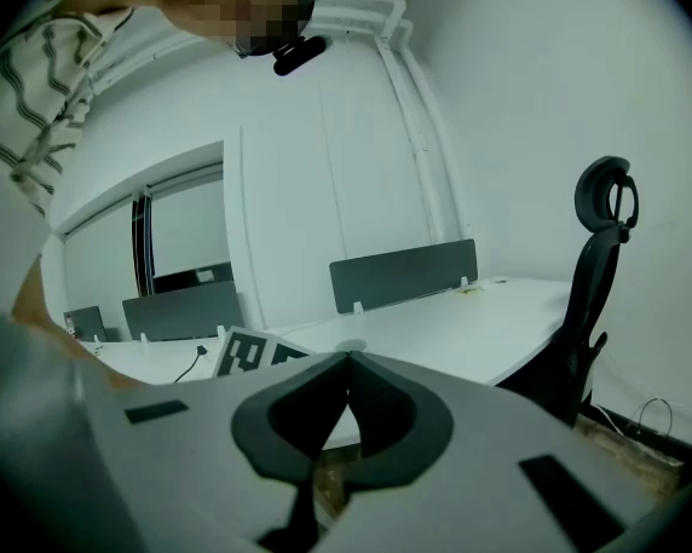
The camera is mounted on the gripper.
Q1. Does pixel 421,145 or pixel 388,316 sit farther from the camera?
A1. pixel 421,145

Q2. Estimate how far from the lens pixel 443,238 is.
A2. roughly 35.3 inches

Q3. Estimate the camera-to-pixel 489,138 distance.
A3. roughly 27.6 inches

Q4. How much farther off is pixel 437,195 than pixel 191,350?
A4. roughly 10.0 inches

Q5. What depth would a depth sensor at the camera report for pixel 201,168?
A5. roughly 34.9 inches

